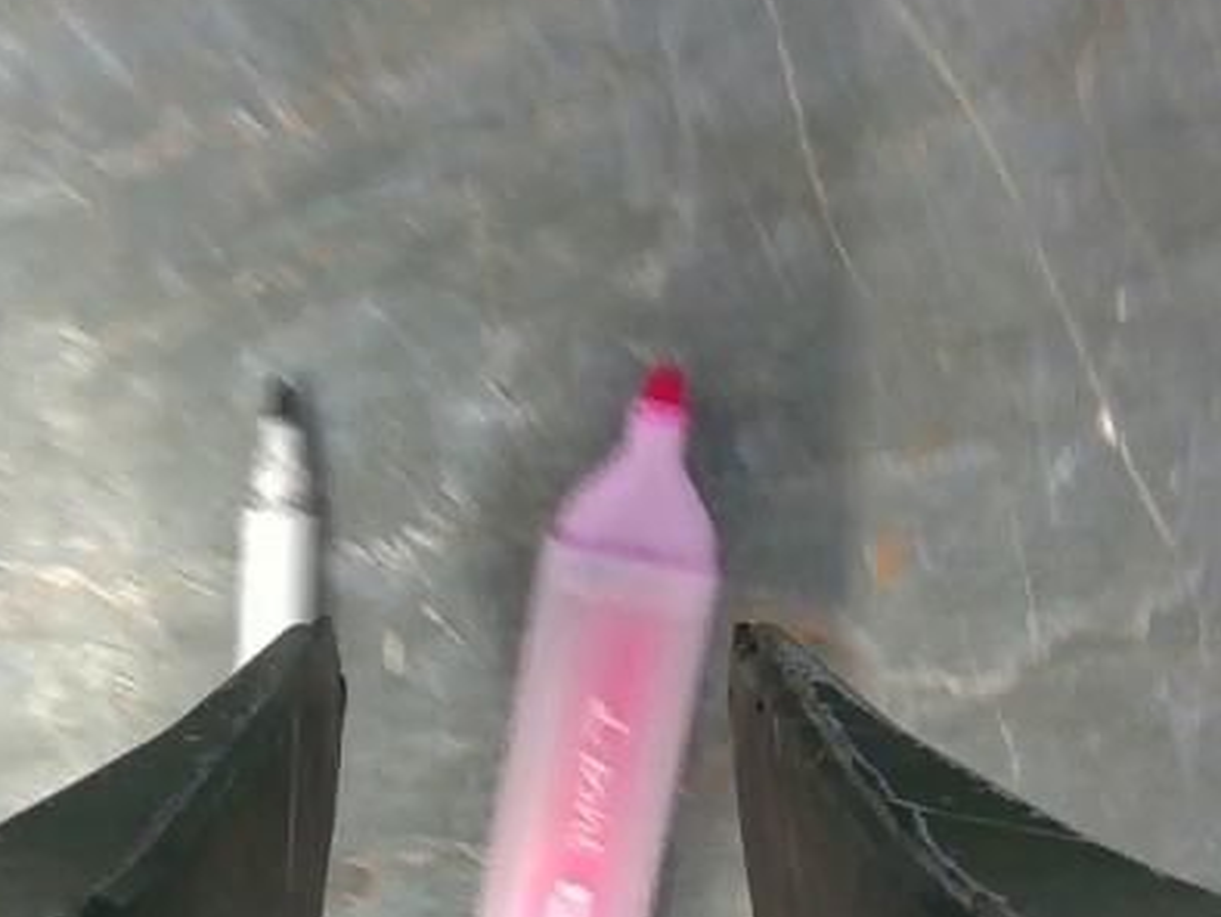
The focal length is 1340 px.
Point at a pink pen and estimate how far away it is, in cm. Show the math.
Position in the image: (615, 649)
Edges: (513, 716), (683, 748)
Apparent size = √((683 - 513)² + (748 - 716)²) = 173 px
Physical size ≈ 2.3 cm
Distance = focal length · physical size / apparent size = 1340 · 2.3 / 173 = 17.8 cm
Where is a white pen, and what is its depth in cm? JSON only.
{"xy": [277, 587], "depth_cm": 18.4}
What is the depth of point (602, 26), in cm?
17.8
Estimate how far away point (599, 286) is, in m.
0.182
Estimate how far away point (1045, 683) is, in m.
0.188
